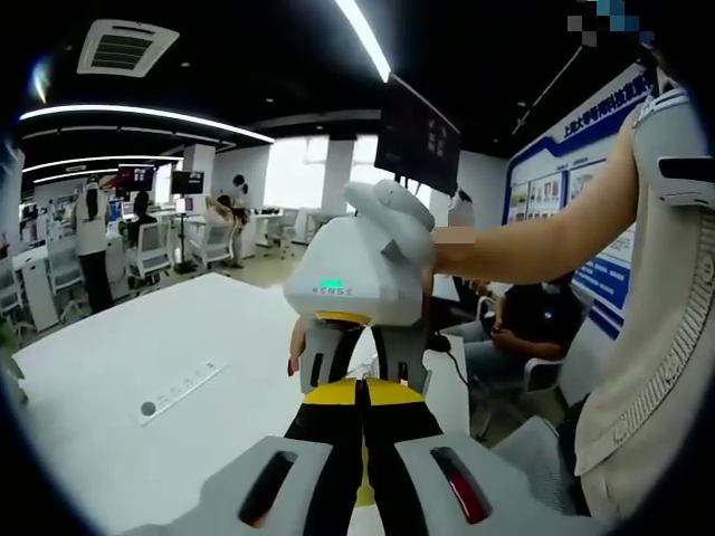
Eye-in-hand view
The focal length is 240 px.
Prompt: I wonder if pixel column 397, row 229 is further away from the camera than pixel column 327, row 348.
Response: No

Prompt: Compare pixel column 265, row 418 with pixel column 388, row 284: which one is closer to the camera? Answer in a sentence.
Response: That would be pixel column 388, row 284.

Prompt: How far is pixel column 444, row 182 from where the picture was taken, in cm? Tell me briefly.
Response: Approximately 99.0cm.

Prompt: Between pixel column 282, row 386 and pixel column 326, row 118, which is further from where the shot was taken? Tell me briefly.
Response: pixel column 326, row 118

Prompt: For the log: distance between pixel column 397, row 229 and pixel column 265, row 418, in cm? Tell me briefly.
Response: Straight line: 44.9cm.

